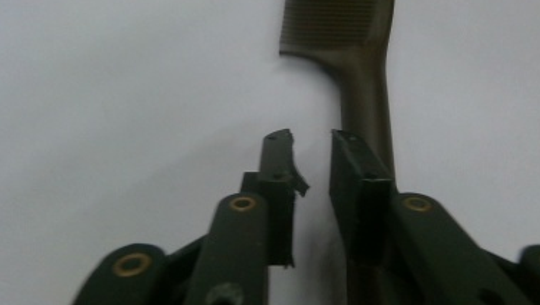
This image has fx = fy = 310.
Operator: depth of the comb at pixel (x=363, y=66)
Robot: approx. 142 millimetres
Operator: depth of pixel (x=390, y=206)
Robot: approx. 76 millimetres
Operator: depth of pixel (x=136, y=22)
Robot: approx. 152 millimetres
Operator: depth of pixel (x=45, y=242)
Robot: approx. 123 millimetres
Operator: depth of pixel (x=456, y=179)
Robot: approx. 135 millimetres
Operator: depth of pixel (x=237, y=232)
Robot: approx. 64 millimetres
